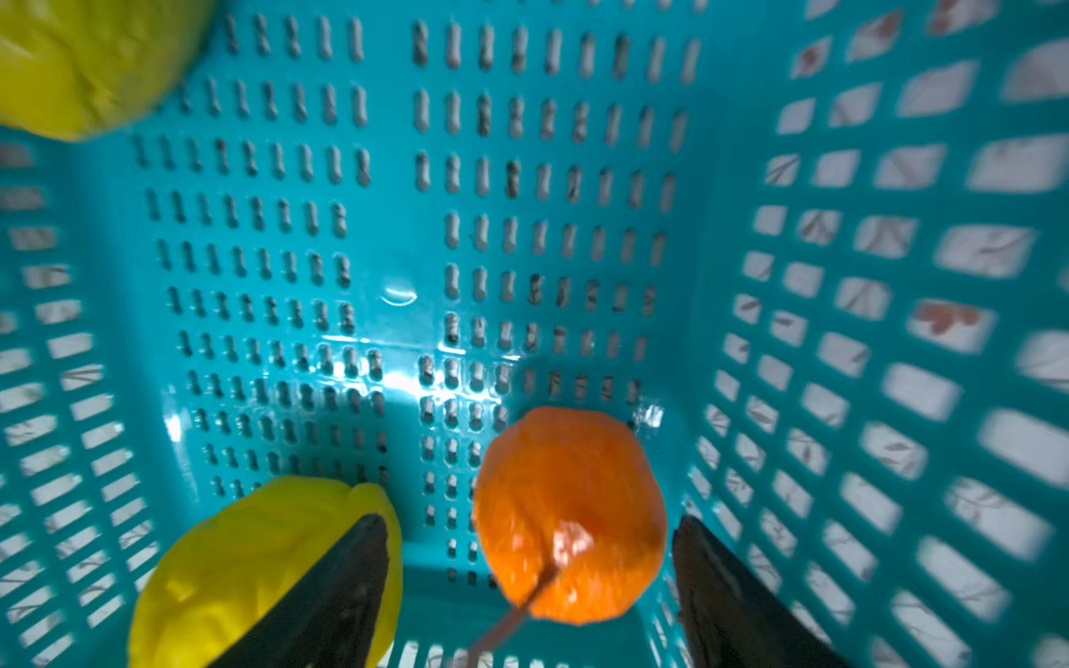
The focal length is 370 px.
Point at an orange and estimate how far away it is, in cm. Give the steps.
Position in the image: (569, 502)
Opposite edges: (484, 553), (654, 479)
Apparent span = √((654 - 484)² + (553 - 479)²) = 185 px
Physical span ≈ 5.2 cm
Depth = focal length · physical span / apparent span = 370 · 5.2 / 185 = 10.4 cm
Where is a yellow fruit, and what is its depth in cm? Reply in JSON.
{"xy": [231, 566], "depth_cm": 10.6}
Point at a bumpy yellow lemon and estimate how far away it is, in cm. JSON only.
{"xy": [94, 59], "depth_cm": 8.7}
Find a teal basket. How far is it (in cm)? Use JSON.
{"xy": [710, 219], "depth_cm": 10.9}
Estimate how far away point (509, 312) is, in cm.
12.3
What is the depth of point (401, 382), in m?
0.135
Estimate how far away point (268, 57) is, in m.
0.105
